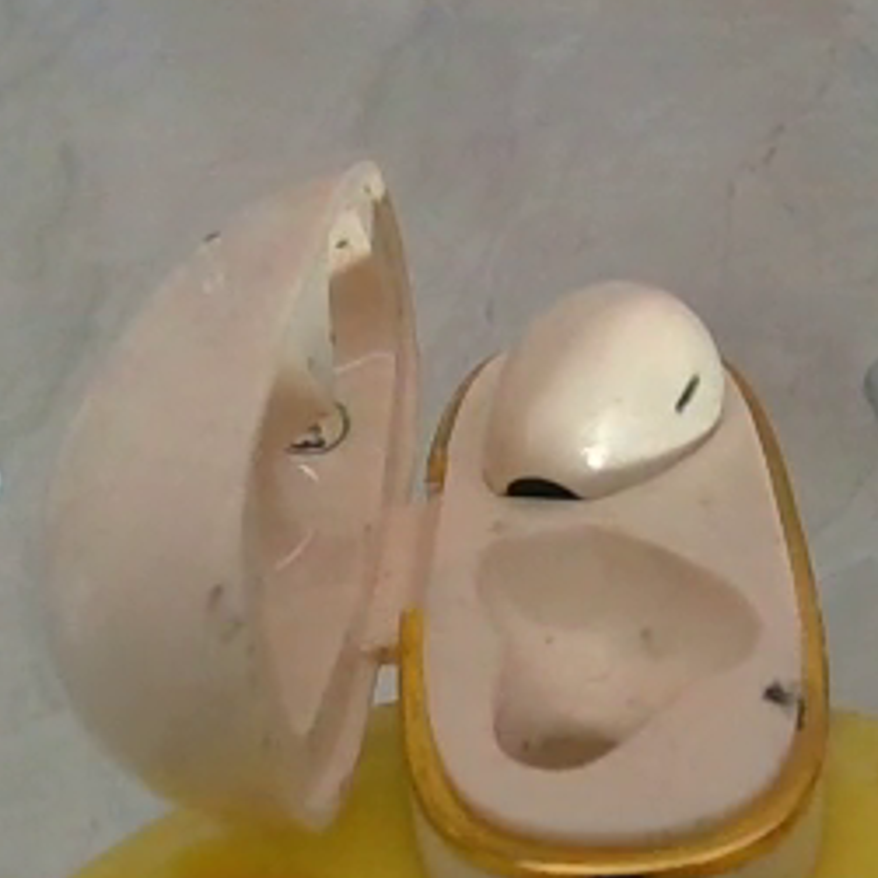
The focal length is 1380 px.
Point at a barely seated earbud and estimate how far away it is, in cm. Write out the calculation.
Position in the image: (613, 383)
Edges: (498, 391), (722, 391)
Size in the image = 722 - 498 = 224 px
Real size ≈ 1.4 cm
Depth = focal length * real size / size in the image = 1380 * 1.4 / 224 = 8.6 cm
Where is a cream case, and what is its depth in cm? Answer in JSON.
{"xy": [589, 603], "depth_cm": 7.8}
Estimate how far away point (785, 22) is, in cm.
64.6
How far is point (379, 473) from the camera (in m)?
0.090
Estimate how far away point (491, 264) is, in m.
0.492
